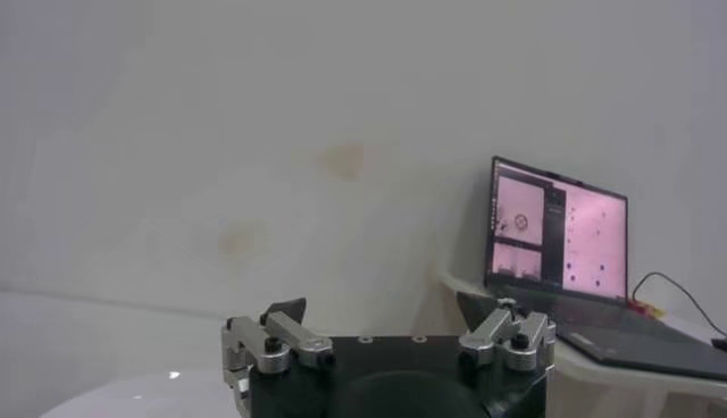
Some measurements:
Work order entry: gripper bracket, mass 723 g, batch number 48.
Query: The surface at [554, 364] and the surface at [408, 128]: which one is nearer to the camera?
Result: surface at [554, 364]
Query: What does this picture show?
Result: A robot gripper points towards a pale wall, with an open laptop on a white surface to the right.
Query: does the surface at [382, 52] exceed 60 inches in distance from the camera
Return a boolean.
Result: false
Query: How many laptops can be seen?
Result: There is one laptop.
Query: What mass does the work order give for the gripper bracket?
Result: The work order gives a mass of 723 g.
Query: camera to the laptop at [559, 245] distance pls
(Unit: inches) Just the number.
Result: 29.3
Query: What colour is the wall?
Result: Pale grey or off-white
